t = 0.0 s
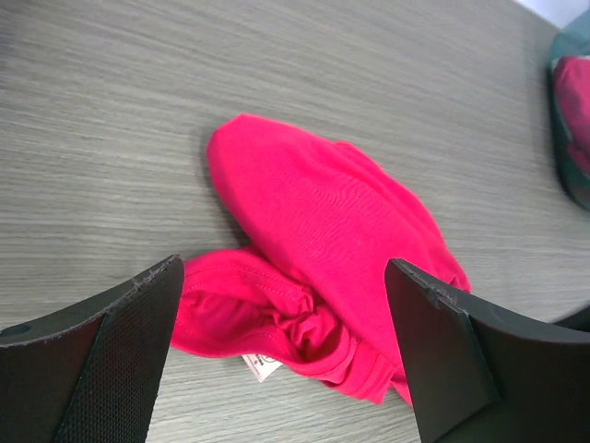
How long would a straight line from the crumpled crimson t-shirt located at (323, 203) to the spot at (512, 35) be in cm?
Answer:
52.1 centimetres
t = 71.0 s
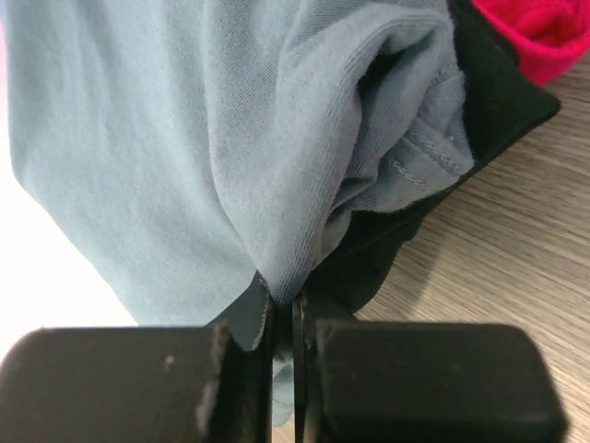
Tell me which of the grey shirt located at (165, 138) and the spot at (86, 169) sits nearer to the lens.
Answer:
The grey shirt located at (165, 138)
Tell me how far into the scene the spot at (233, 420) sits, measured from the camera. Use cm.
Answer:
4.5 centimetres
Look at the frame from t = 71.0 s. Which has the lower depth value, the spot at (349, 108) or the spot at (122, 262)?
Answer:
The spot at (349, 108)
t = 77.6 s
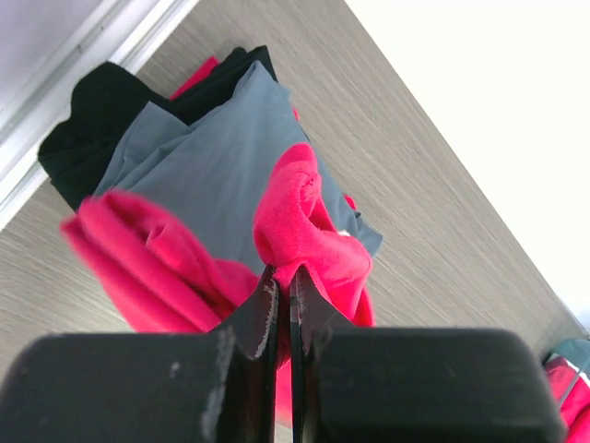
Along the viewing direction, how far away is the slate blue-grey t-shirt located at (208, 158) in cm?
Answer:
31.0 centimetres
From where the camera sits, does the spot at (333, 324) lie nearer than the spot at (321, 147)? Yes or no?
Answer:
Yes
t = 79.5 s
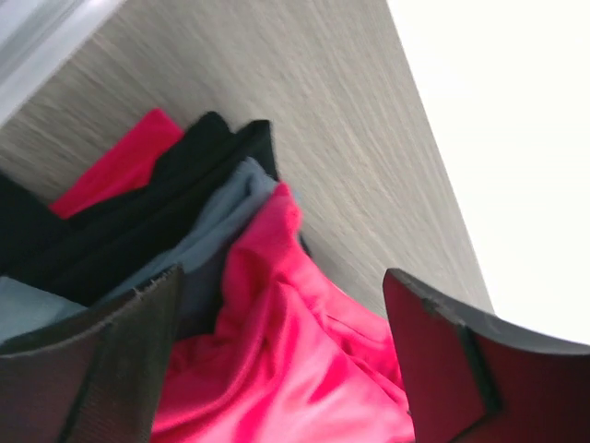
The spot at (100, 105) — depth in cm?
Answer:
17.5 centimetres
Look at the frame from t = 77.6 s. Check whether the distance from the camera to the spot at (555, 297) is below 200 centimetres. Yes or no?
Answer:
Yes
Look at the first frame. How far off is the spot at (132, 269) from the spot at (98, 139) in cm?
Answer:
8.8 centimetres
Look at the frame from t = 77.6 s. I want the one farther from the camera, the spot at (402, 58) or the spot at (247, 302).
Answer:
The spot at (402, 58)
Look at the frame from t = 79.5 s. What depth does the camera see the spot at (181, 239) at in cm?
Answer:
16.6 centimetres
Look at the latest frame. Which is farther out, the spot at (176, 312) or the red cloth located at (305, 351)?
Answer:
The red cloth located at (305, 351)
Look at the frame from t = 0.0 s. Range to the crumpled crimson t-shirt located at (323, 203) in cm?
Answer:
24.4 centimetres
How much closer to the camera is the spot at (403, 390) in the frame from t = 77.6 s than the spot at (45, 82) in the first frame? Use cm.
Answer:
19.5 centimetres
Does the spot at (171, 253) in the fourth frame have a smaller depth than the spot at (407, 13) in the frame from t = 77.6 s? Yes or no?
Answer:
Yes
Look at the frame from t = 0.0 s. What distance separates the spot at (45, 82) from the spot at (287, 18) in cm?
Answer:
21.2 centimetres
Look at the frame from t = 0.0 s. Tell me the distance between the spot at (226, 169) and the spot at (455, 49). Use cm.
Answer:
39.2 centimetres
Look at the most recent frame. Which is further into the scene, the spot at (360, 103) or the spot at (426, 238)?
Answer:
The spot at (426, 238)
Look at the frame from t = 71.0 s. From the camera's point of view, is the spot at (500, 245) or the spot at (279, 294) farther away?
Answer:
The spot at (500, 245)
